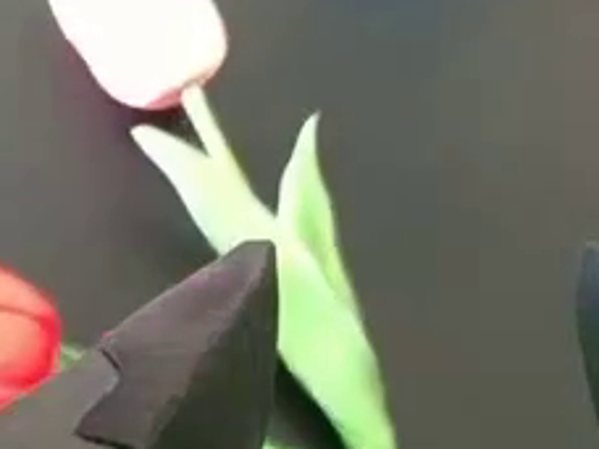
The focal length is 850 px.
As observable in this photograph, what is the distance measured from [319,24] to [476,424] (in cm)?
12.2

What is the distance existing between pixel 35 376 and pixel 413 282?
9.6 cm

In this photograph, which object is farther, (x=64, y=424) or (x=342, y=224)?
(x=342, y=224)

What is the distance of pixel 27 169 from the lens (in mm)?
195

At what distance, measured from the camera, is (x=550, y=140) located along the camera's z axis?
253 mm

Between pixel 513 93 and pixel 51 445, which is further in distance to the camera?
pixel 513 93

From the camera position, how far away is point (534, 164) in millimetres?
245

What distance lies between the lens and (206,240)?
200 millimetres

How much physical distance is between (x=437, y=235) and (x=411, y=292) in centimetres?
2.0

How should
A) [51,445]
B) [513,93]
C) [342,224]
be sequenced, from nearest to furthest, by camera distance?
[51,445] → [342,224] → [513,93]

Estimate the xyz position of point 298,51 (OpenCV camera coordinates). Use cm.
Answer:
(0.0, -5.0, 24.0)

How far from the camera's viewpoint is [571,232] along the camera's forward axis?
0.774ft

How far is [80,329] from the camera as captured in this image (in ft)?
0.591

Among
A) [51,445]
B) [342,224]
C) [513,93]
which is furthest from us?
[513,93]

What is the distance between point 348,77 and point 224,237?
0.264ft

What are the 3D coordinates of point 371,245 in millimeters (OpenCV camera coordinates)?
(18, 5, 213)

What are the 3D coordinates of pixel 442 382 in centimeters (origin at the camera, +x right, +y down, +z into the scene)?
(3.3, 3.6, 19.9)

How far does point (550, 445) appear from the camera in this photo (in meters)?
0.199

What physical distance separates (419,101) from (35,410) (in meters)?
0.193

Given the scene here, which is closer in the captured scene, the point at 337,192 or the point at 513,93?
the point at 337,192

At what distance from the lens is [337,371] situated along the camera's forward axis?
17.5 centimetres

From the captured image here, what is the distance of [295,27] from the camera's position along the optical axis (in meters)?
0.245
